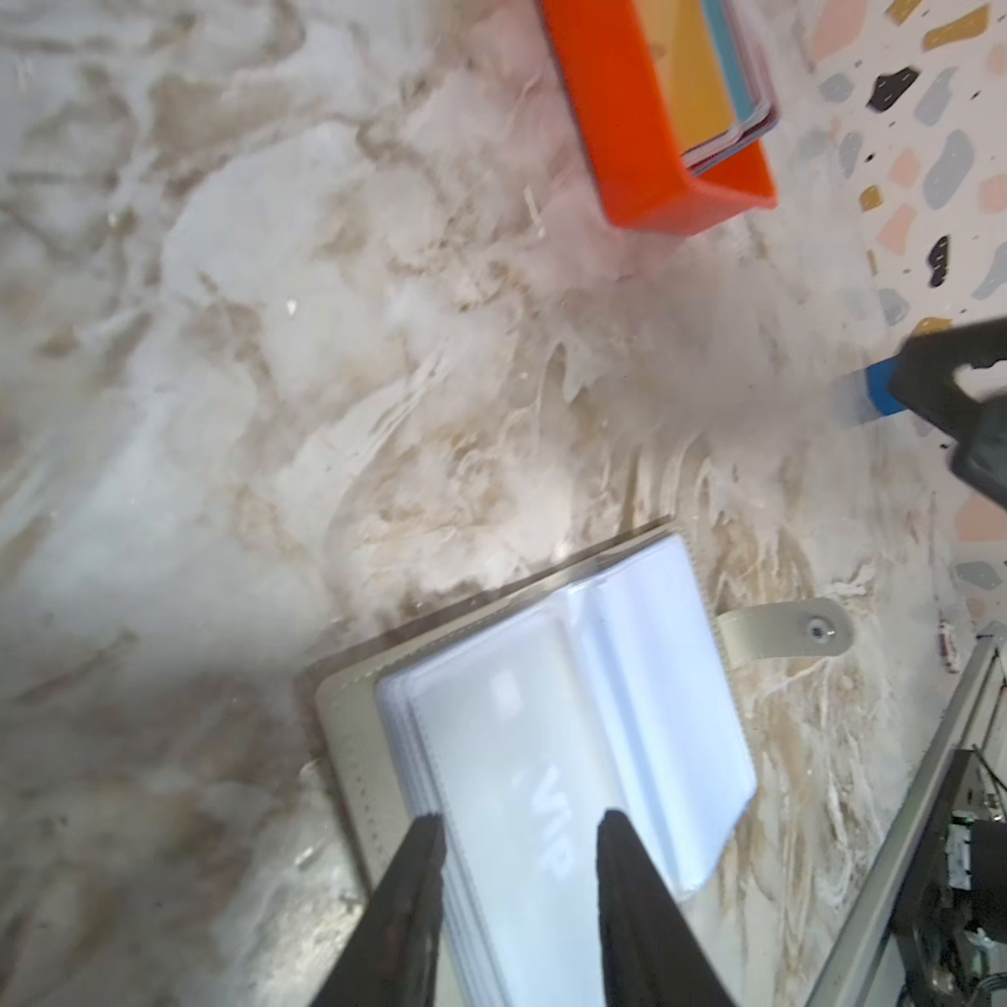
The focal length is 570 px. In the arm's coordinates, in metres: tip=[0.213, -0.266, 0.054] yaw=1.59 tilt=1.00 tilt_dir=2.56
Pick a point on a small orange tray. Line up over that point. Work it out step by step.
Small orange tray: pixel (655, 197)
Spot straight below the gripper: (389, 825)
Offset right in the image ~ 0.090 m
Offset up in the image ~ 0.202 m
Image right, in the arm's axes = (cos(yaw), sin(yaw)) = (cos(1.59), sin(1.59)) = (-0.019, 1.000)
Image up, in the arm's axes = (-sin(yaw), cos(yaw)) = (-1.000, -0.019)
Move = offset right * image right + offset up * image up = 0.090 * (-0.019, 1.000) + 0.202 * (-1.000, -0.019) = (-0.204, 0.086) m
Target = tip + move = (0.213, -0.266) + (-0.204, 0.086) = (0.009, -0.180) m
Distance to move = sqrt((-0.204)**2 + 0.086**2) = 0.221 m
Lined up already (within 0.02 m)? 0.221 >= 0.02, so no
